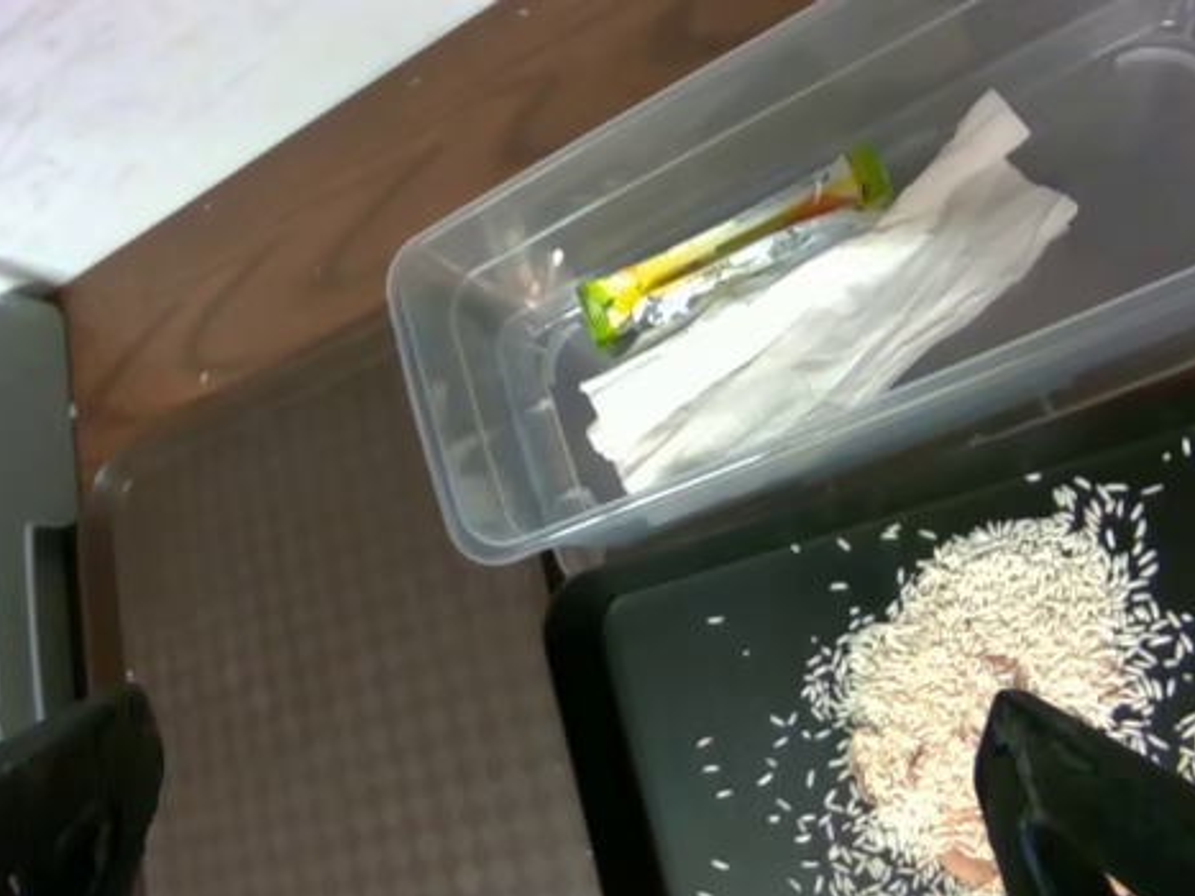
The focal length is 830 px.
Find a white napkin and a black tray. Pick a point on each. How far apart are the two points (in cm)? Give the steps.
White napkin: pixel (802, 349), depth: about 34.0 cm
Black tray: pixel (671, 679), depth: about 35.3 cm
Gap across the image: about 14.8 cm
Depth gap = 35.3 - 34.0 = 1.3 cm
Distance = sqrt(gap across the image^2 + depth gap^2) = sqrt(14.8^2 + 1.3^2) = 14.9 cm
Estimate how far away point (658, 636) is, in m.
0.36
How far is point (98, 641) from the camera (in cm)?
49.6
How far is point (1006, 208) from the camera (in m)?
0.31
